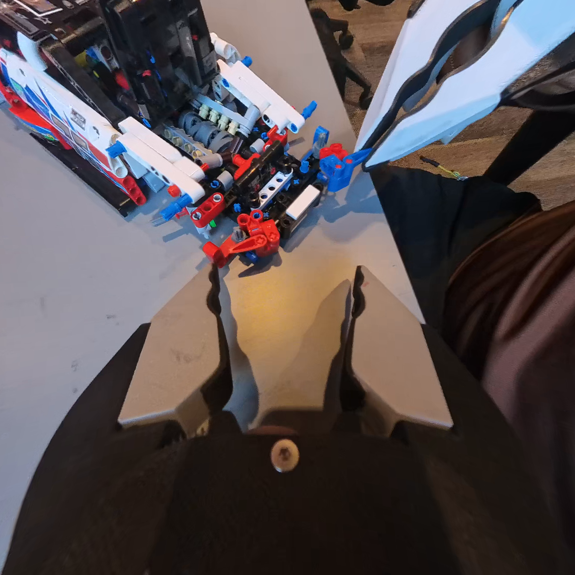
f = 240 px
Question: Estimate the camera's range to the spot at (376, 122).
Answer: In this image, the depth of the spot at (376, 122) is roughly 133 millimetres.

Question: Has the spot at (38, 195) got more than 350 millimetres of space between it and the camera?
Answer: no

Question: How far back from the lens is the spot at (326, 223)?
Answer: The camera sees the spot at (326, 223) at a depth of 172 millimetres.

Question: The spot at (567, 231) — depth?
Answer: The spot at (567, 231) appears at a camera distance of 182 millimetres.

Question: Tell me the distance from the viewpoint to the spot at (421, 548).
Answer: The range from the camera to the spot at (421, 548) is 39 millimetres.

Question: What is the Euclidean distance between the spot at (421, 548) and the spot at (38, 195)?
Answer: A string stretched from the spot at (421, 548) to the spot at (38, 195) would measure 257 millimetres.

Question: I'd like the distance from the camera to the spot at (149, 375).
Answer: The distance between the camera and the spot at (149, 375) comes out to 70 millimetres.

